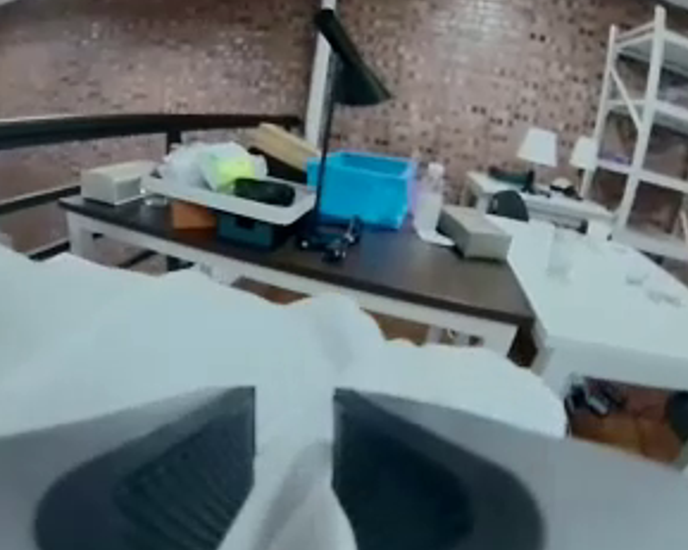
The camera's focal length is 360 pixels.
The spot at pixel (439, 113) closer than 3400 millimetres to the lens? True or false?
true
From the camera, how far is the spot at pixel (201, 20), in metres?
2.512 metres
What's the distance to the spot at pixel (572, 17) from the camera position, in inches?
79.5 inches
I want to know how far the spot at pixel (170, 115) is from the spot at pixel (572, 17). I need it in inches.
109.7 inches
